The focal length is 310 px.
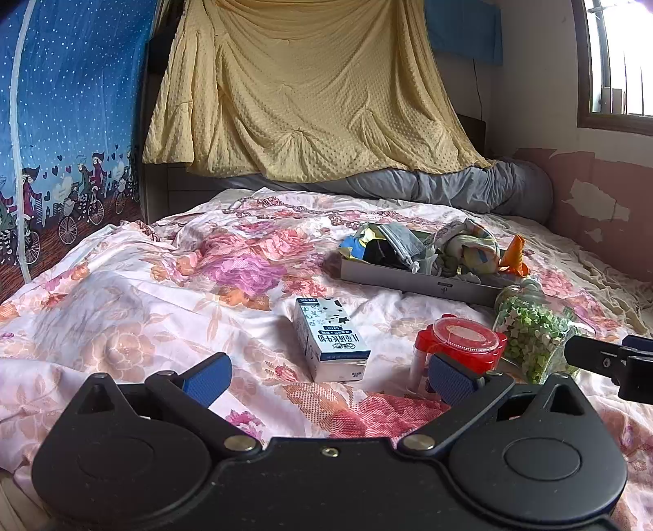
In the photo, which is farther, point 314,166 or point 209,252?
point 314,166

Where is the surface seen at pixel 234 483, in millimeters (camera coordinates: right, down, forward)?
(-19, 39, 48)

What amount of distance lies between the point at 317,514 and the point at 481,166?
149.4 centimetres

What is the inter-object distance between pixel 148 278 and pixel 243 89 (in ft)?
4.041

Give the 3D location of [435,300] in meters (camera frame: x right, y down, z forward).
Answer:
(0.162, 0.026, 0.453)

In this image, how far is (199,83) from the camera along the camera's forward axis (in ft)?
3.444

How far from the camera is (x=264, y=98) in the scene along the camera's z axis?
1.205m

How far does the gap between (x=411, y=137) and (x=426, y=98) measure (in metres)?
0.301

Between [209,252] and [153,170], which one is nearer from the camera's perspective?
[209,252]

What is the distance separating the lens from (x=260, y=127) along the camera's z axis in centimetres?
117.7

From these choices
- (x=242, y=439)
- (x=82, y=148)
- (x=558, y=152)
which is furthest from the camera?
(x=558, y=152)

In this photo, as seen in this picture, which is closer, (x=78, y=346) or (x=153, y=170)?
(x=78, y=346)

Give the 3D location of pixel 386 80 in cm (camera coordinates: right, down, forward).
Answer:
(29.5, -106.1, 132.9)

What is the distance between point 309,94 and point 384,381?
1.405m

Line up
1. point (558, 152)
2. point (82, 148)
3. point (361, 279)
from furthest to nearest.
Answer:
point (558, 152) > point (82, 148) > point (361, 279)

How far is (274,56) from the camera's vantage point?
1.199 metres

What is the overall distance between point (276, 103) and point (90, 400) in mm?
1458

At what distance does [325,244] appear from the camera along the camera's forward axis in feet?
1.995

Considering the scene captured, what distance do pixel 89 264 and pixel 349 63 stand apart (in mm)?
1501

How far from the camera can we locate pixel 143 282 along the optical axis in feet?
0.914

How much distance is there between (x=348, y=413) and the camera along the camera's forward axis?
0.734 ft

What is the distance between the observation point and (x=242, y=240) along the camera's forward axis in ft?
1.915

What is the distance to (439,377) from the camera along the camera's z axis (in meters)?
0.123
